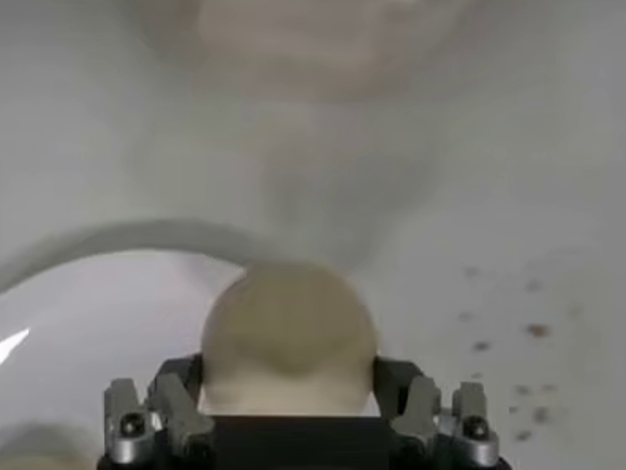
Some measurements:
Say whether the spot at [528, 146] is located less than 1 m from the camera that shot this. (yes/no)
Yes.
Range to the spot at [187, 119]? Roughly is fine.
0.36 m.
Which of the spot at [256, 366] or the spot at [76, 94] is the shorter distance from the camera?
The spot at [256, 366].
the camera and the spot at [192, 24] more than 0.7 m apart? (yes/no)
No.
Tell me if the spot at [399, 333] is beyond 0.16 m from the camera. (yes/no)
Yes.
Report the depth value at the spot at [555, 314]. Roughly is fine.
0.38 m.
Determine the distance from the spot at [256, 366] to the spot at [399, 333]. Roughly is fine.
0.17 m.
